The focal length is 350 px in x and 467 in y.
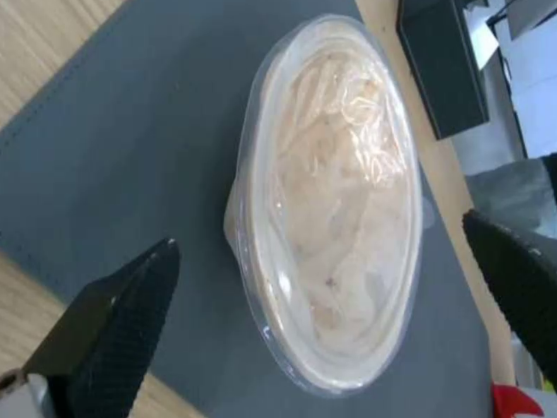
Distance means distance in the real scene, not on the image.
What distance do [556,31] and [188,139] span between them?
2832mm

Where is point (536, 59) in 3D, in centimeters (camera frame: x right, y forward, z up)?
(177.4, 227.5, 77.1)

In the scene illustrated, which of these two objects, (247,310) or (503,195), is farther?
(503,195)

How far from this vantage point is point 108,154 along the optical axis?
0.153 m

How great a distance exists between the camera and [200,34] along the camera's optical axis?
20.8 centimetres

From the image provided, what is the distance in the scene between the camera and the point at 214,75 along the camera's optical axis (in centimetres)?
21.2

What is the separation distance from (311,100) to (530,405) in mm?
682

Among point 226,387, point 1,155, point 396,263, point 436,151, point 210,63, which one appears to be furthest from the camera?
point 436,151

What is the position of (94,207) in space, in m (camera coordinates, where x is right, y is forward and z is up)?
(-0.076, 0.145, 0.000)

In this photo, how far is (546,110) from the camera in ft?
7.874

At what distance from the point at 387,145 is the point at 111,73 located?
20.2 cm

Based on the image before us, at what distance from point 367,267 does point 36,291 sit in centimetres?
18.3

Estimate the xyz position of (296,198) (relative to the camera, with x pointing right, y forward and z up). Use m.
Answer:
(0.012, 0.228, 0.005)

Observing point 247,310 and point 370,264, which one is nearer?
point 247,310

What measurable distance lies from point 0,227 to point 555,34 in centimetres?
292.1

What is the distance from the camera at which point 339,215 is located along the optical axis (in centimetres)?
25.1

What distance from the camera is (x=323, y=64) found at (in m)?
0.206

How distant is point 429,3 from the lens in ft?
1.696

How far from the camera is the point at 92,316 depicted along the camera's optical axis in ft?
0.269

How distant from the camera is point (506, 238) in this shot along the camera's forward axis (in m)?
0.095

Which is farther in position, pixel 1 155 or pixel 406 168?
pixel 406 168

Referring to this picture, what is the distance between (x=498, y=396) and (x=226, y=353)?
0.699 metres

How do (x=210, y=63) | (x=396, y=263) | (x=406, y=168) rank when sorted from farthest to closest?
(x=406, y=168)
(x=396, y=263)
(x=210, y=63)
